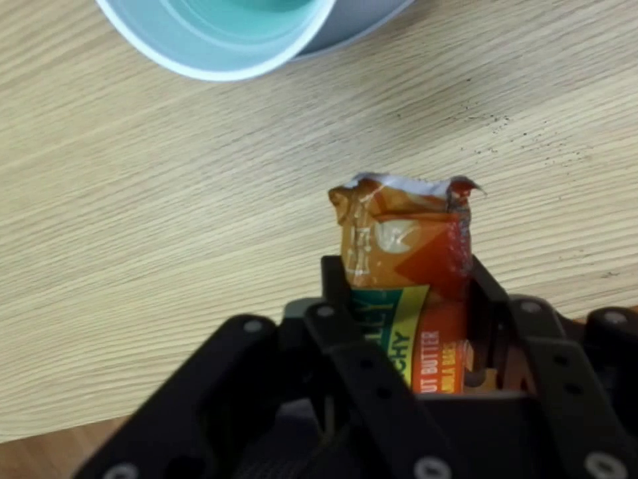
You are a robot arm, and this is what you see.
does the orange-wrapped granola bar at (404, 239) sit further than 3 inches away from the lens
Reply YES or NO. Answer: YES.
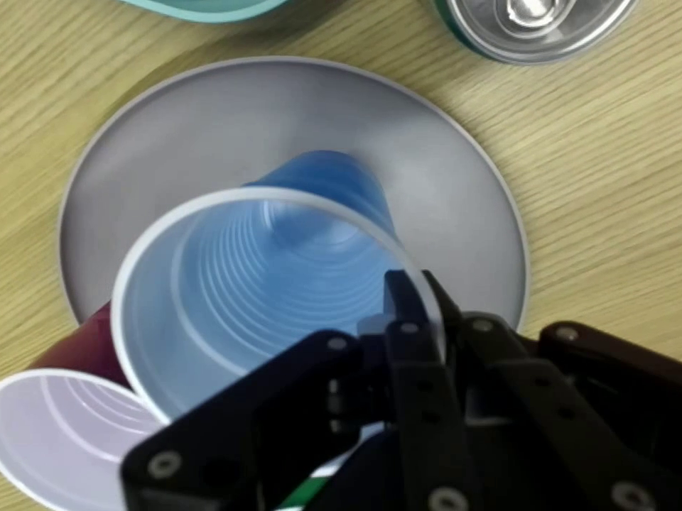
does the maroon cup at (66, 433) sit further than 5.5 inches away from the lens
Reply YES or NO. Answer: YES.
